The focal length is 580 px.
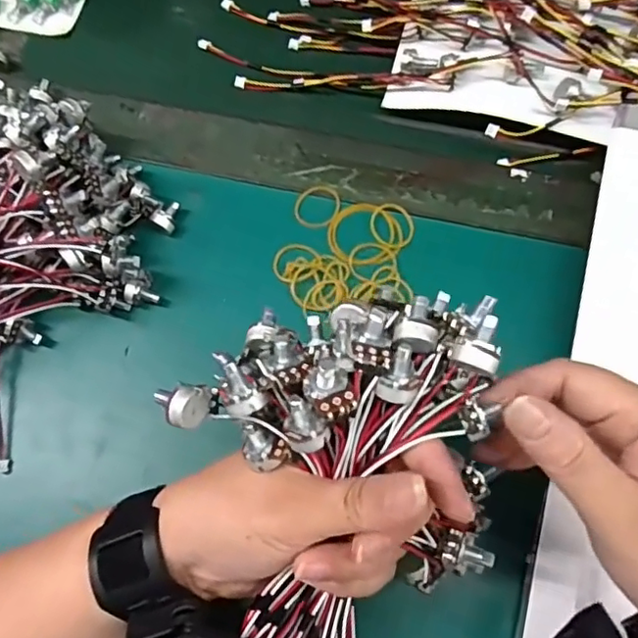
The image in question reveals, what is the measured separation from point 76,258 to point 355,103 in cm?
21.8

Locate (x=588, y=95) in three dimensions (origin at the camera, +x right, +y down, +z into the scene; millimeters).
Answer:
(174, -144, 374)

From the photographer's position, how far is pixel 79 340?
1.195ft

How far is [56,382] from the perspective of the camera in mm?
355

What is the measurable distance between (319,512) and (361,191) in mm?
232

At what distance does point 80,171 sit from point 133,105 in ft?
0.33

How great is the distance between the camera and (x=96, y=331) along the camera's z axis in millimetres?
364

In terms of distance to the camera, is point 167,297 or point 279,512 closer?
point 279,512

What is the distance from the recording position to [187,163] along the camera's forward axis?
39.7cm

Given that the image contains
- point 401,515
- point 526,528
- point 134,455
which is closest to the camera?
point 401,515

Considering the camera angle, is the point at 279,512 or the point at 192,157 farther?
the point at 192,157

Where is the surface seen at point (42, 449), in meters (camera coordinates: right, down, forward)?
(-0.161, 0.076, 0.337)

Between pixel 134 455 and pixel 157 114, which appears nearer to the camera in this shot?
pixel 134 455

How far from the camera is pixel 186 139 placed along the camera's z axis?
0.40 m

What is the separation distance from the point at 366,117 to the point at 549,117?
12.2cm

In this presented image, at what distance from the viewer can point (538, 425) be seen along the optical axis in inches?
7.95

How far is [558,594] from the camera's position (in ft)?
0.92

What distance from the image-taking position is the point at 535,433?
0.20 m

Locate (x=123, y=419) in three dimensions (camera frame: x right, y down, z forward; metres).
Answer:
(-0.115, 0.060, 0.343)

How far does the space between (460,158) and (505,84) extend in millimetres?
55

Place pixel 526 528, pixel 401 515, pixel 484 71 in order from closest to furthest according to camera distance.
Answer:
pixel 401 515 → pixel 526 528 → pixel 484 71

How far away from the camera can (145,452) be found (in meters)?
0.34

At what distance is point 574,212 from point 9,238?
345mm
